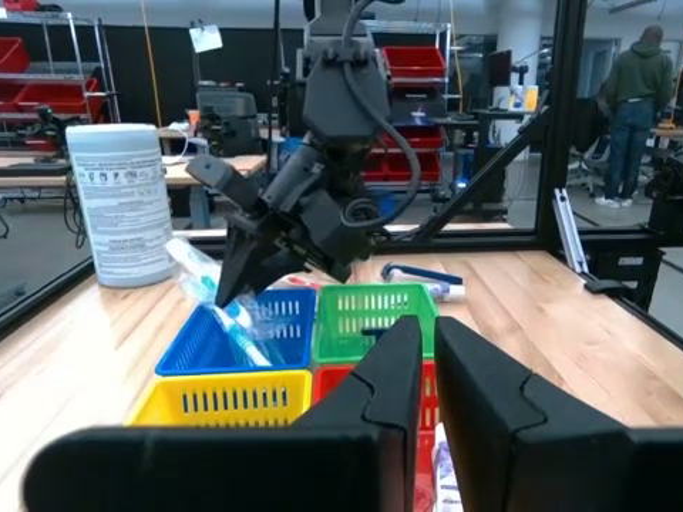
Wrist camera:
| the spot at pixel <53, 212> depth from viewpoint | 4.6 metres. |
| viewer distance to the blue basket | 0.4 metres. |
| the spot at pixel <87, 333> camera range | 0.5 metres. |
